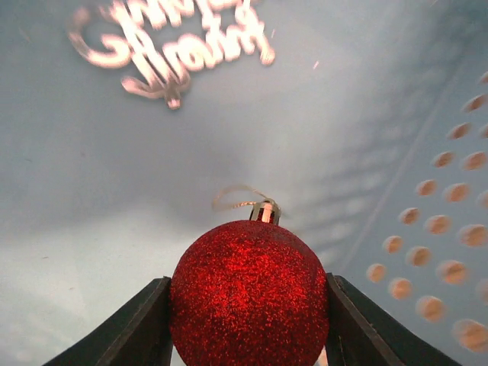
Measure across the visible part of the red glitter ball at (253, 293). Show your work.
True size ≈ 4.2 cm
Edges: (170, 293), (326, 293)
Size in pixels = 326 − 170 = 156 px
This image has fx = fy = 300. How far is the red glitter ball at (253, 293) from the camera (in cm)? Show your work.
Depth = focal length × true size ÷ size in pixels = 300 × 4.2 ÷ 156 = 8.1 cm
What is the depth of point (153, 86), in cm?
13.7
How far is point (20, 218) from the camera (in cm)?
13.2
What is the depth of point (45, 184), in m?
0.133
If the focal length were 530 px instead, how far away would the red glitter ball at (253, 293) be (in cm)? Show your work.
Depth = focal length × true size ÷ size in pixels = 530 × 4.2 ÷ 156 = 14.3 cm
